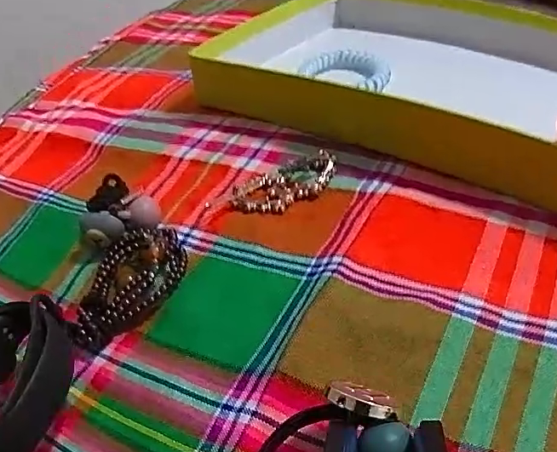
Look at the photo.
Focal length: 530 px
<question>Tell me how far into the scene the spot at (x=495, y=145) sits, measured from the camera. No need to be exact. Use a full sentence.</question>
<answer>The spot at (x=495, y=145) lies at roughly 0.19 m from the camera.</answer>
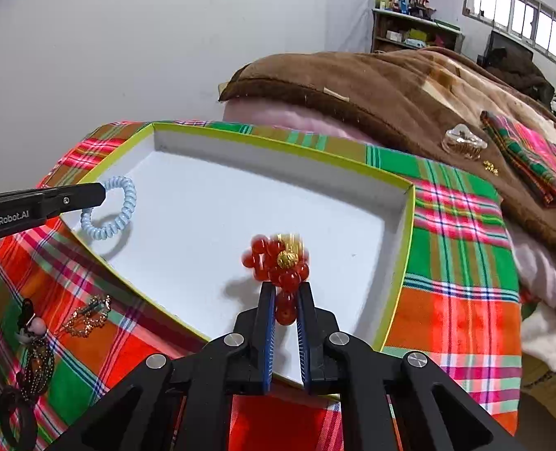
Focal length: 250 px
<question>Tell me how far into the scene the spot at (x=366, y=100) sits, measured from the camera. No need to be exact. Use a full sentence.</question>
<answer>The spot at (x=366, y=100) lies at roughly 0.32 m from the camera.</answer>
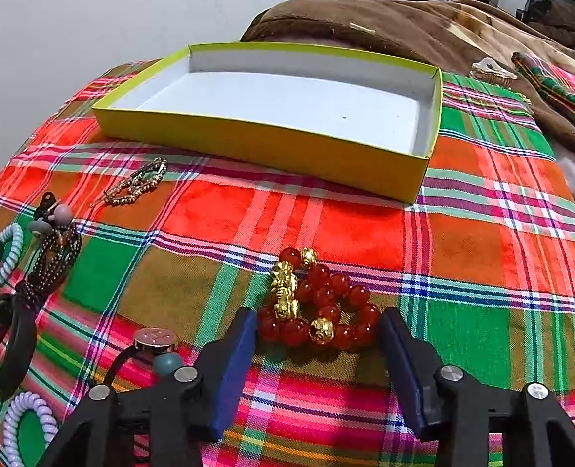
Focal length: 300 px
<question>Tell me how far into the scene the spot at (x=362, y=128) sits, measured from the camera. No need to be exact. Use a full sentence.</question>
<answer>The spot at (x=362, y=128) lies at roughly 0.21 m from the camera.</answer>
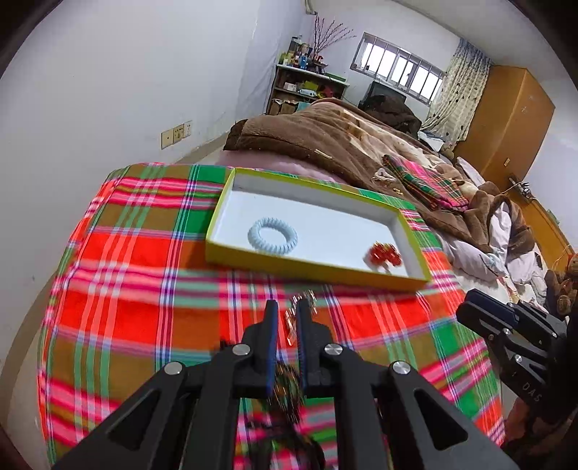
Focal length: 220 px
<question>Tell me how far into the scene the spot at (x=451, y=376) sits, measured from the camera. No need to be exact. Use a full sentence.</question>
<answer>The spot at (x=451, y=376) lies at roughly 0.19 m from the camera.</answer>
